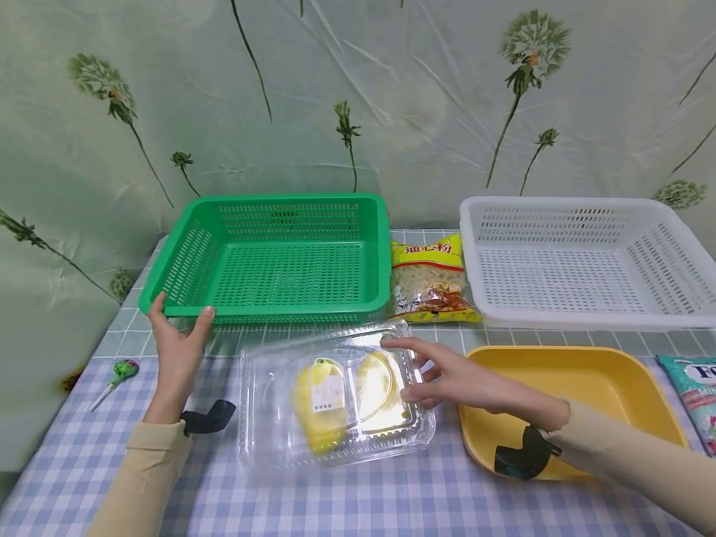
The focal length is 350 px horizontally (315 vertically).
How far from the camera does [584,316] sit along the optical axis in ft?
1.798

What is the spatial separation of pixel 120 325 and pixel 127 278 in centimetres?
12.0

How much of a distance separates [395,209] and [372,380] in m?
0.386

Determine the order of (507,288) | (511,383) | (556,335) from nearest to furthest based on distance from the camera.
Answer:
(511,383)
(556,335)
(507,288)

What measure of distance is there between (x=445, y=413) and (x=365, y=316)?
0.194 meters

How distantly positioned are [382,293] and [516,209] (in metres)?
0.313

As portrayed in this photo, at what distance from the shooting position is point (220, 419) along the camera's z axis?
0.426 m

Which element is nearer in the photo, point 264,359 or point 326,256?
point 264,359

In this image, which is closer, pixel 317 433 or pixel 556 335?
pixel 317 433

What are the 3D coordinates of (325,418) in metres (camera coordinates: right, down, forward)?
(-0.037, 0.192, 0.405)

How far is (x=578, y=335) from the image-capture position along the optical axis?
0.530 meters

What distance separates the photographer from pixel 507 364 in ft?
1.490

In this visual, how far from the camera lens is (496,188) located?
0.630 m

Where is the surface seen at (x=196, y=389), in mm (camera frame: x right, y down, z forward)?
(-233, 194, 515)

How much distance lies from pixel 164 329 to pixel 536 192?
63.5 centimetres

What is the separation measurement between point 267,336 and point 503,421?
1.209 ft

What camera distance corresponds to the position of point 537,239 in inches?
24.54

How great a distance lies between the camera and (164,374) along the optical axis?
41.2cm

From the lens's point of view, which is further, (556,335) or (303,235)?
(303,235)

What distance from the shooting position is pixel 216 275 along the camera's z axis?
0.641 metres

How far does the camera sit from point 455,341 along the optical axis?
0.545 meters

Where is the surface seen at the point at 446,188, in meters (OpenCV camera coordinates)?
(0.167, -0.167, 0.650)

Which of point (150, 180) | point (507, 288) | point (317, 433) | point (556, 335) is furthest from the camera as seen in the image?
point (150, 180)
